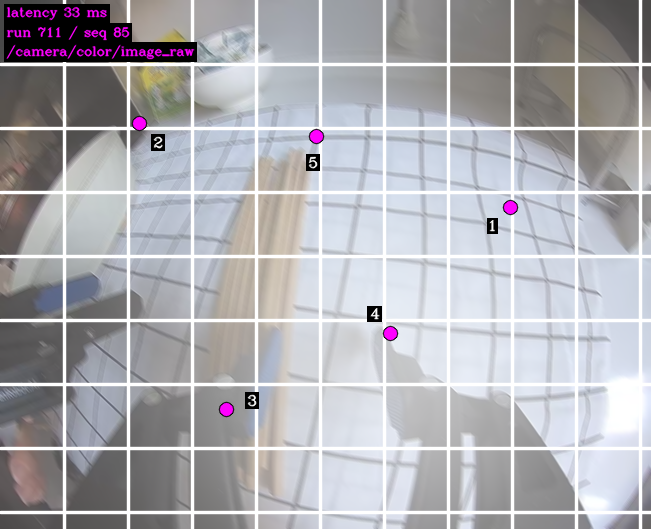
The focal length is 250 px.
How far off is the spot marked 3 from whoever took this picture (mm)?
I'd say 67 millimeters.
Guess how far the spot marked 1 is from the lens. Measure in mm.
155 millimeters, roughly.
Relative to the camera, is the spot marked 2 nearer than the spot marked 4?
no
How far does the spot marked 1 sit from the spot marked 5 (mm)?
Looks like 180 millimeters.
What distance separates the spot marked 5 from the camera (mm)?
205 millimeters or so.
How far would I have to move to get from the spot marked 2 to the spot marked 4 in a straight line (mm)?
The distance is about 566 millimeters.
